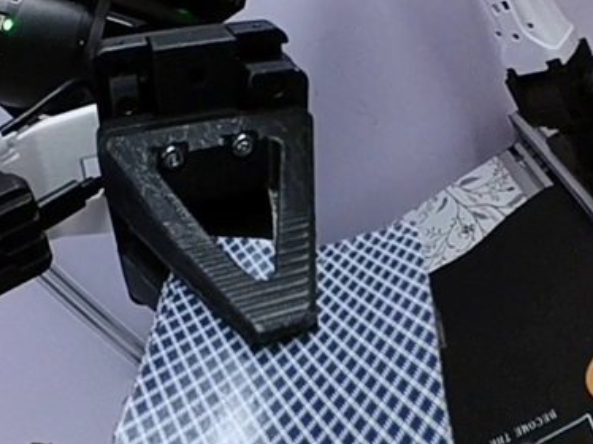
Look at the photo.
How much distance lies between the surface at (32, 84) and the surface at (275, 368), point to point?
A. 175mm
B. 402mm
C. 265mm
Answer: A
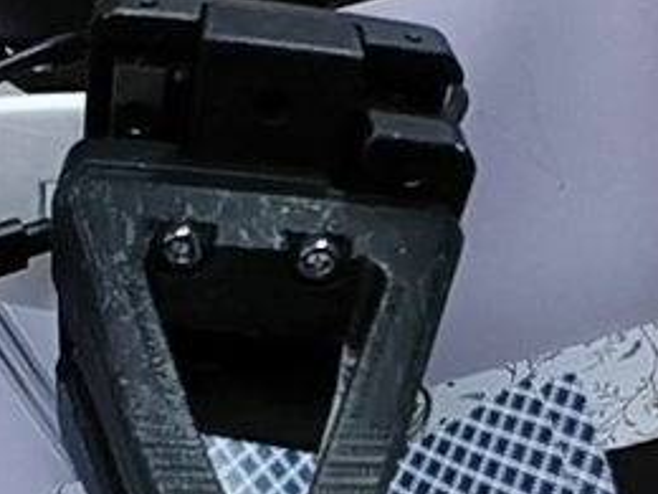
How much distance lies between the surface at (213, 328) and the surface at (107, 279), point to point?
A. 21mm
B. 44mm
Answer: A
